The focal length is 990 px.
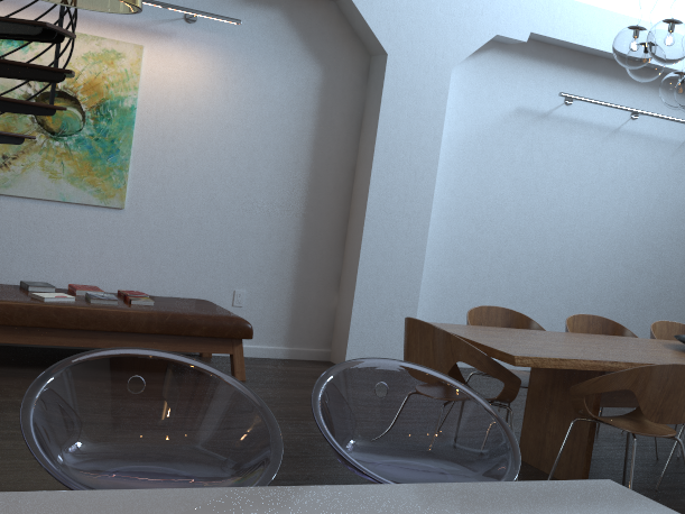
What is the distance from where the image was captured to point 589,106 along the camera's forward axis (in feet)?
30.0

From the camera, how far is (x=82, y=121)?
7310 millimetres

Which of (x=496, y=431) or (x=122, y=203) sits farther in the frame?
(x=122, y=203)

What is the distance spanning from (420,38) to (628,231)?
3038 mm

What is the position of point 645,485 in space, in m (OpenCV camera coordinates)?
(1.74, 1.31, 5.57)

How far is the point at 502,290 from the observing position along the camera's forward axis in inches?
354

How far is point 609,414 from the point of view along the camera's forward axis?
755 cm

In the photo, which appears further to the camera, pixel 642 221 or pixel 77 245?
pixel 642 221

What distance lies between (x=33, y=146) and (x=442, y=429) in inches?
212

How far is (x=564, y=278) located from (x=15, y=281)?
191 inches

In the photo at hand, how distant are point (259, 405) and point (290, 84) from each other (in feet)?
19.5

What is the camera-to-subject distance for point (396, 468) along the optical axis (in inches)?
94.6

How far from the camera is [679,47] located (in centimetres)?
507

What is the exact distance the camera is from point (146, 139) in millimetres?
7521

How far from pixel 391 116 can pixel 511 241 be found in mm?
1803

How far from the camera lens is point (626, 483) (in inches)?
219

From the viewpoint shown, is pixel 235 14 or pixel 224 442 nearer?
pixel 224 442

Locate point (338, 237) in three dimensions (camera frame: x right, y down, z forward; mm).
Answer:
(-34, -161, 8256)

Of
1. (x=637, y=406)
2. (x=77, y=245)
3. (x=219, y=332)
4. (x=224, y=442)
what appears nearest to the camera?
(x=224, y=442)

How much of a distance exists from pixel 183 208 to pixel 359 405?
5.39 m

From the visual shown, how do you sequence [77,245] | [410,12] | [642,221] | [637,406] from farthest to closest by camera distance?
[642,221]
[410,12]
[77,245]
[637,406]

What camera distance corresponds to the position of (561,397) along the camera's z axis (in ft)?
18.1

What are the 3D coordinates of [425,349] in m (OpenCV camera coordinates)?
(0.42, 0.47, 5.02)
